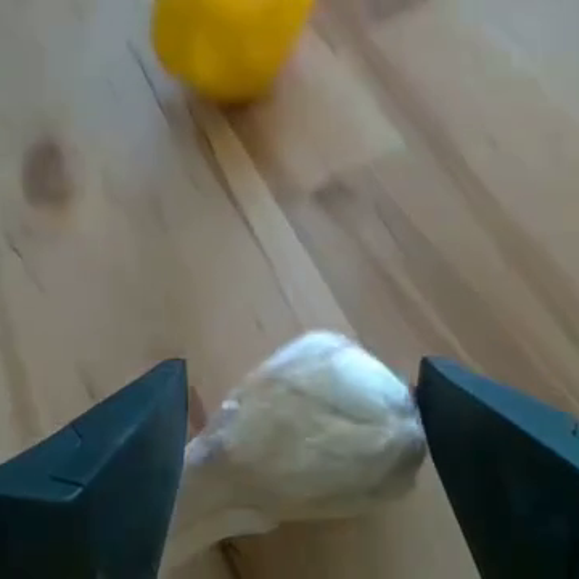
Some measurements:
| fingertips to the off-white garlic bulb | left 0.2 cm; down 0.7 cm; back 1.4 cm |
